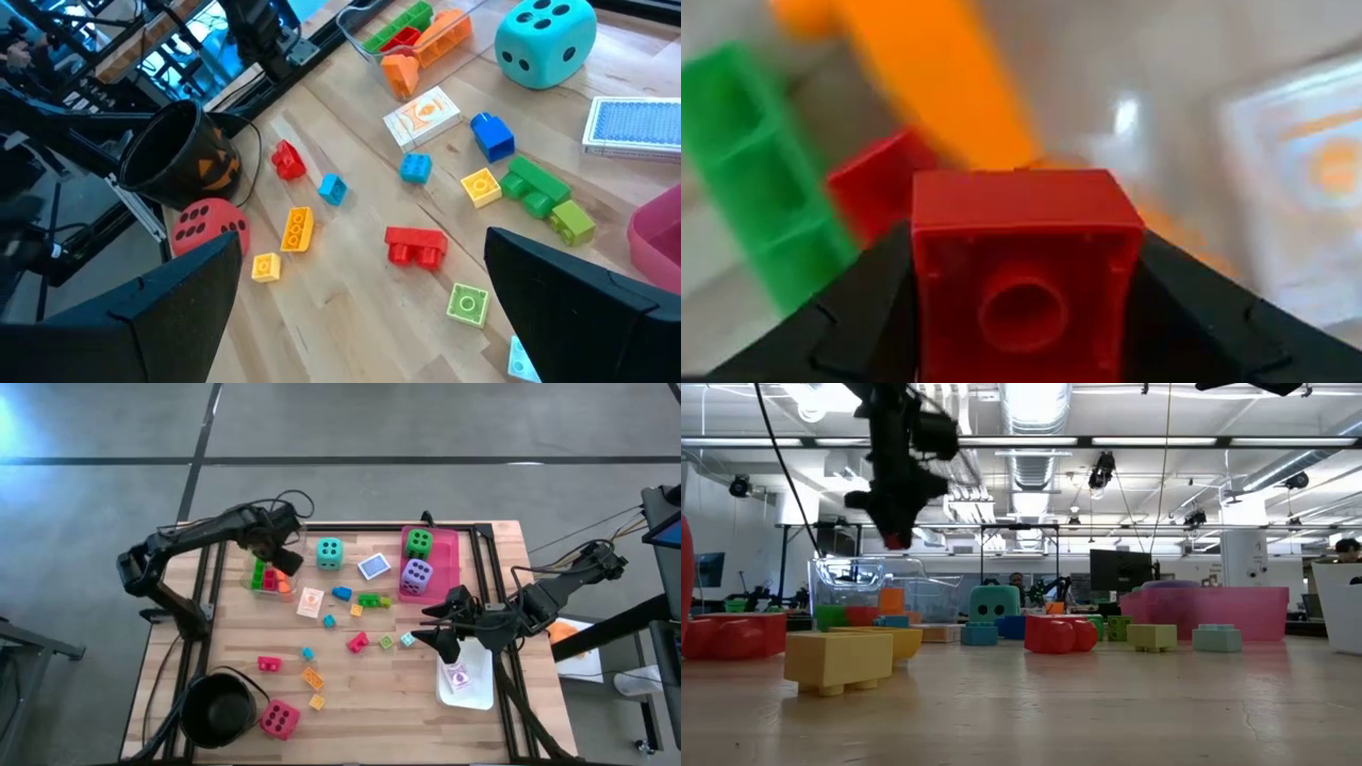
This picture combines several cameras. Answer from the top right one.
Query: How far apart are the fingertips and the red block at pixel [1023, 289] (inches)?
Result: Around 0.9 inches.
